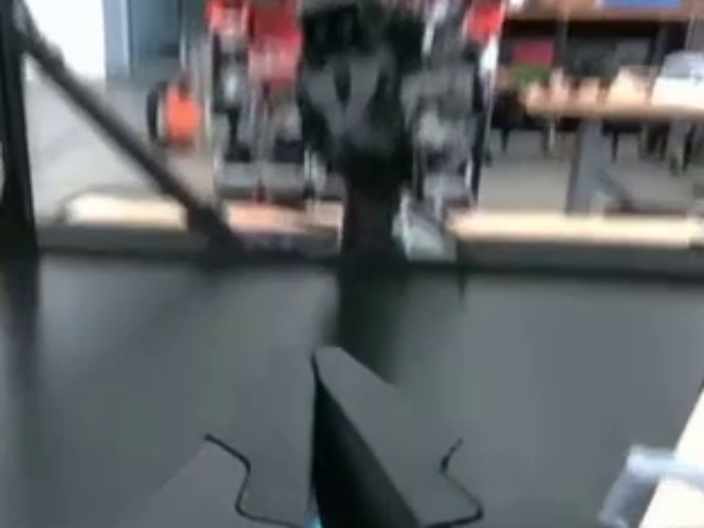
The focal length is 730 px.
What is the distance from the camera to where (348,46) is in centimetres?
53.4

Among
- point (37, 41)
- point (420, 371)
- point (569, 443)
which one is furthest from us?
point (37, 41)

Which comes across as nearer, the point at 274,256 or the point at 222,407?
the point at 222,407

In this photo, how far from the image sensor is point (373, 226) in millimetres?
674

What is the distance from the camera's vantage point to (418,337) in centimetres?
56.7

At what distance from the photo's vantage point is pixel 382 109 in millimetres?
512

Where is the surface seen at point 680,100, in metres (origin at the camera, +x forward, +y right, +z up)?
(2.052, 0.843, 0.429)

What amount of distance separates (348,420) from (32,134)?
25.84 inches

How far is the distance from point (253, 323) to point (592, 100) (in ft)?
5.564

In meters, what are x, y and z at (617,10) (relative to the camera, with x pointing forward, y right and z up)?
(3.518, 1.183, 1.156)

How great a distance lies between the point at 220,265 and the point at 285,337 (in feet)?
0.476

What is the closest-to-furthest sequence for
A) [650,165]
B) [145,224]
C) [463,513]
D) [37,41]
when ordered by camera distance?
[463,513]
[37,41]
[145,224]
[650,165]

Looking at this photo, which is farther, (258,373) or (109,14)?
(109,14)

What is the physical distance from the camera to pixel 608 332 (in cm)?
59.0

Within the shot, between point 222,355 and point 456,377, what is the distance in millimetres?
164

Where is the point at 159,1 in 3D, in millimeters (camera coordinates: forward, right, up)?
(4150, -1136, 1549)

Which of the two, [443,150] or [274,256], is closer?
[443,150]

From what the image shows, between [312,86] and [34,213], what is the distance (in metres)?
0.323

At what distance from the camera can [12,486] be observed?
1.244 feet

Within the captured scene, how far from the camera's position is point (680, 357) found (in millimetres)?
564

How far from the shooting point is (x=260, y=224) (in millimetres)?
700

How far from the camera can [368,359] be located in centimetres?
53.0

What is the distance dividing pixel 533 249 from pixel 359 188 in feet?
0.554
